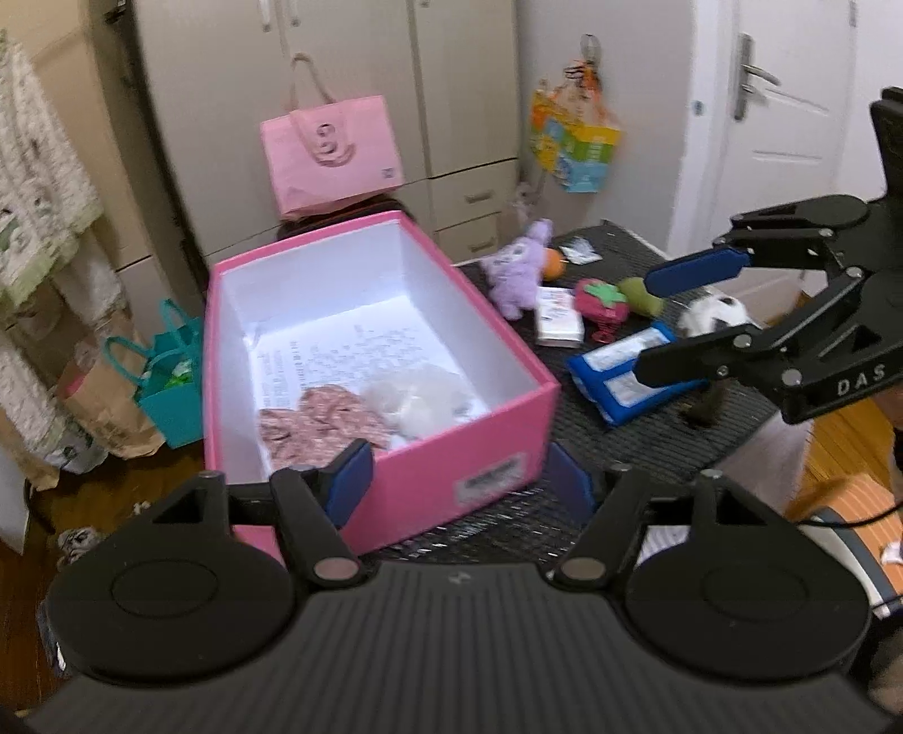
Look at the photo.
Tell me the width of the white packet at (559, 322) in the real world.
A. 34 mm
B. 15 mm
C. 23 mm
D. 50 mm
D
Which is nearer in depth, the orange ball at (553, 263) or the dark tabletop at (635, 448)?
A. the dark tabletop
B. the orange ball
A
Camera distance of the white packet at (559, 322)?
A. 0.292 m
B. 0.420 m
B
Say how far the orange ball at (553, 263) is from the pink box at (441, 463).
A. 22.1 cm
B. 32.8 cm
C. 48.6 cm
B
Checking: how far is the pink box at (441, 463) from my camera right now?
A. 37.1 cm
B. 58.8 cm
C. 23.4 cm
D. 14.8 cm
C
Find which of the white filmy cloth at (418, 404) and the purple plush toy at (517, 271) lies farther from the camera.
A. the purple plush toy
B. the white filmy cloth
A
